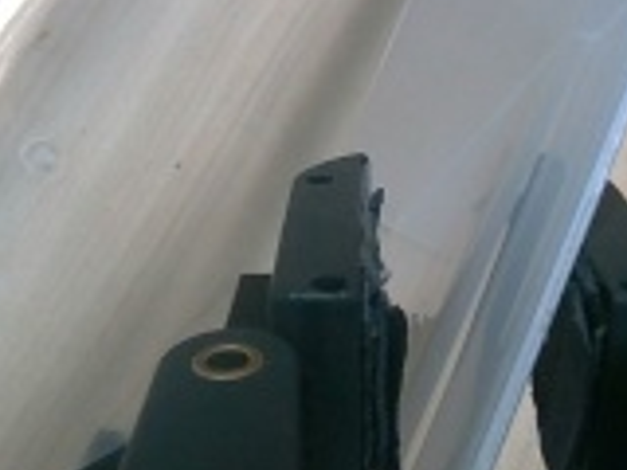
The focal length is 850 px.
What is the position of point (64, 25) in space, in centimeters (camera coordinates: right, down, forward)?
(-5.0, -4.3, 17.7)

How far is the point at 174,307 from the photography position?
166mm

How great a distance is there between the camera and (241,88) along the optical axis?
0.178 meters

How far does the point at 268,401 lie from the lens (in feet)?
0.233

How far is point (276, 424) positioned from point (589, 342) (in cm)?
3.2

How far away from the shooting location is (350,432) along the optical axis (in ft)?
0.269

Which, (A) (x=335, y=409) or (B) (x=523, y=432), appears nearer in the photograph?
(A) (x=335, y=409)

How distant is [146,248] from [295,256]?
0.086 meters

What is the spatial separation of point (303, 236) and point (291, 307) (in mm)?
12

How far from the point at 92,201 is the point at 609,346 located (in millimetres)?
116

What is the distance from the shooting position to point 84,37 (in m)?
0.177

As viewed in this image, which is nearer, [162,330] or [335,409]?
[335,409]

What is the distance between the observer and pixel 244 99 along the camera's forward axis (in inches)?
6.99

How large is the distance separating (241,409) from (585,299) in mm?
36

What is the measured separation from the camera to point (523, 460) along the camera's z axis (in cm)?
16.7

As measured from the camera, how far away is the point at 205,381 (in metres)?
0.073

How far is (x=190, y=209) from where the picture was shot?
0.560 ft

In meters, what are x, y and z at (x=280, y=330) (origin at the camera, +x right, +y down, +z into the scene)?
(-0.003, 0.009, 0.081)

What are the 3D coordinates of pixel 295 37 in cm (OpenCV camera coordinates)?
(-0.3, -4.2, 18.2)

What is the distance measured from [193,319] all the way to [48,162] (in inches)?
1.65
